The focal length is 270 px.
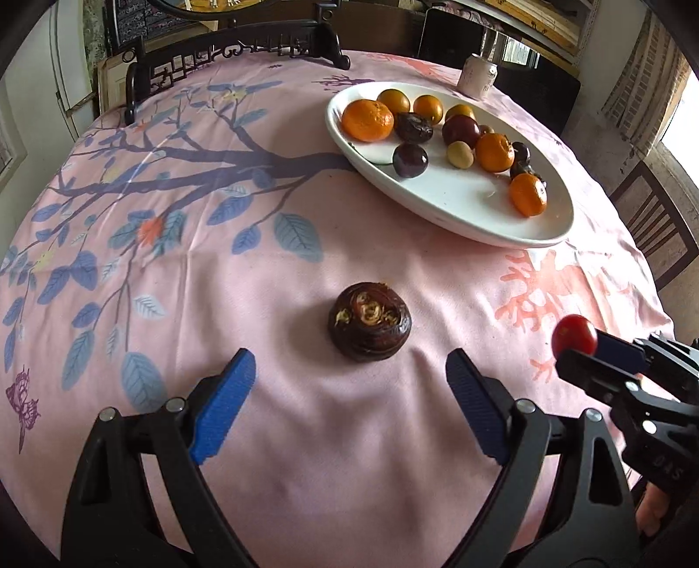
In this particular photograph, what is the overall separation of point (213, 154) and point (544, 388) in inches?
12.44

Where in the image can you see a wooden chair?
[655, 227]

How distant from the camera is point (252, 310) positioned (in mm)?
134

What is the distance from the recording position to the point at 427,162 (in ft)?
0.605

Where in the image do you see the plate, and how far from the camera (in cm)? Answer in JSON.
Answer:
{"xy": [459, 205], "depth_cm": 19.2}

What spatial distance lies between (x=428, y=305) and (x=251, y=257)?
0.350 ft

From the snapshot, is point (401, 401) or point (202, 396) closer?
point (202, 396)

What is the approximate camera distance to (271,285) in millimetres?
143

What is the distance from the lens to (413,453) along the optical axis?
10.7cm

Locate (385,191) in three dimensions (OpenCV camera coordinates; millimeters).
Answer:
(23, -55, 165)

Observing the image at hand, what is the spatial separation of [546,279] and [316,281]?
0.590 feet

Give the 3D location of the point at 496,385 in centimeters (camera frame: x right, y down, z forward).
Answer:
(5.2, 3.9, 8.0)

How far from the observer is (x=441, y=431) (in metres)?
0.114

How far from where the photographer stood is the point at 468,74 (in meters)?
0.356

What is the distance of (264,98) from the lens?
262 millimetres

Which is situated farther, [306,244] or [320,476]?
[306,244]

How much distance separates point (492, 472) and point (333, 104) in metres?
0.288

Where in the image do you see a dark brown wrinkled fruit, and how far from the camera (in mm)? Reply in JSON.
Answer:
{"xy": [369, 321], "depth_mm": 122}

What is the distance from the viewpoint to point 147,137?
0.219 m

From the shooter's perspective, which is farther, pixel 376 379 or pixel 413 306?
pixel 413 306
